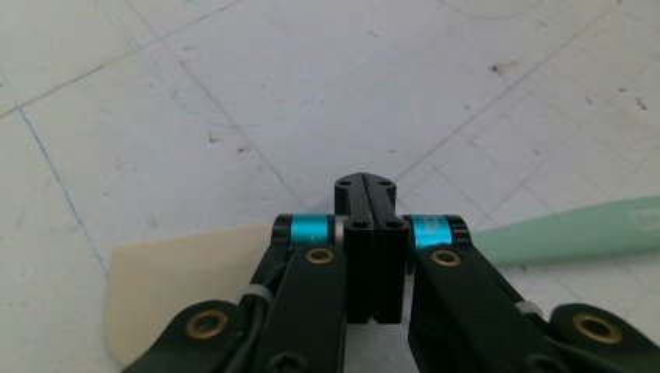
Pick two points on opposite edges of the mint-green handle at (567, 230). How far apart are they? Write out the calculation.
True span ≈ 1.6 cm
Edge pixels: (565, 212), (572, 258)
Apparent span = sqrt((572 - 565)^2 + (258 - 212)^2) = 47 px
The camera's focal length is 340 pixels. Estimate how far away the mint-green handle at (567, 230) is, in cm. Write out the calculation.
Depth = focal length * true span / apparent span = 340 * 1.6 / 47 = 11.6 cm
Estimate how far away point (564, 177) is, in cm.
12.4
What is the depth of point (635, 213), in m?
0.102
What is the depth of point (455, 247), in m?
0.074
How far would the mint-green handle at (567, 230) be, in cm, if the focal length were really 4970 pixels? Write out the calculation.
Depth = focal length * true span / apparent span = 4970 * 1.6 / 47 = 169.2 cm
